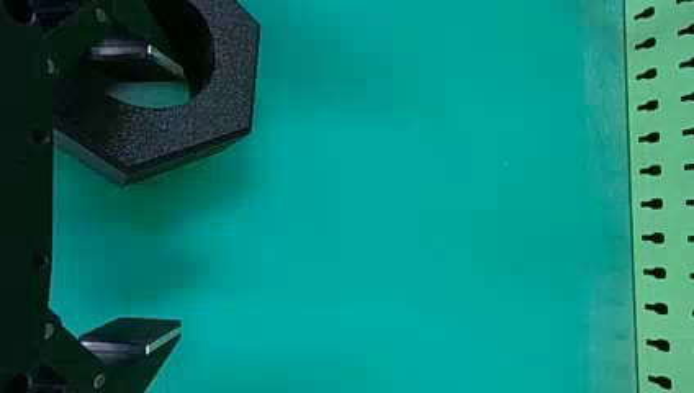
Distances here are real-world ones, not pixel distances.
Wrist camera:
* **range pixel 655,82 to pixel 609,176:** 0.156 metres
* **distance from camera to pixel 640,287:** 0.518 metres
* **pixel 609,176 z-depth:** 0.529 metres
